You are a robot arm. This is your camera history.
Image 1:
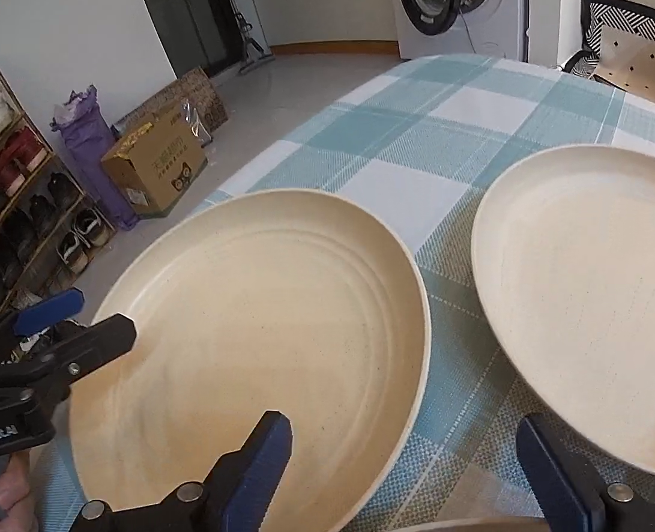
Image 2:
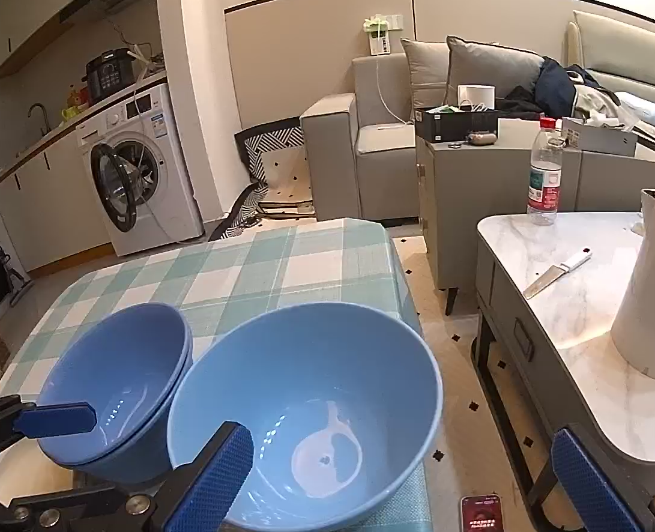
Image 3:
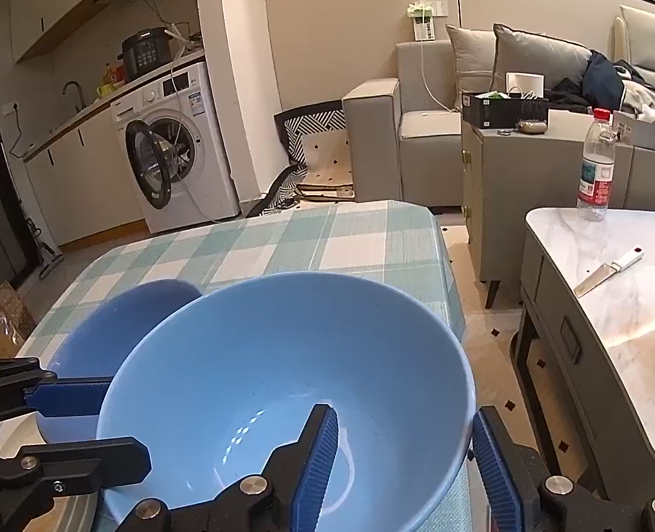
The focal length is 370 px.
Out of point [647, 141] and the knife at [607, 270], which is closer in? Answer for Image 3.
the knife at [607, 270]
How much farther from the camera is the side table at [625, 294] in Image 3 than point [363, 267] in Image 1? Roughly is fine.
226 mm
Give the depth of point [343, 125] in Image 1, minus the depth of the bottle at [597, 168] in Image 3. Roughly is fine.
-226 mm
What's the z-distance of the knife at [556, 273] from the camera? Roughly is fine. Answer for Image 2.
515 mm
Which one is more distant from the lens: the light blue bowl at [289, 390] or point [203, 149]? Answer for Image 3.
point [203, 149]
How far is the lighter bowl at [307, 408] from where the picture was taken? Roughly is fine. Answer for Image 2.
265 mm
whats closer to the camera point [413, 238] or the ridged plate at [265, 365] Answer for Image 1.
the ridged plate at [265, 365]
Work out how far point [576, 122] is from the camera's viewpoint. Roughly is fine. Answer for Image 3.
775 mm
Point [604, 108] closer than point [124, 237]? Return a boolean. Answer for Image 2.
true
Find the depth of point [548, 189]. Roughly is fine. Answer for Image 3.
687 mm
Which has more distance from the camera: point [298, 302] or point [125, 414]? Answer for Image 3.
point [298, 302]
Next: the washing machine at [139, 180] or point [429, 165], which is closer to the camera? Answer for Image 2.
point [429, 165]
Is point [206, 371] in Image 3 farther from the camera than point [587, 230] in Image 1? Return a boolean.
true
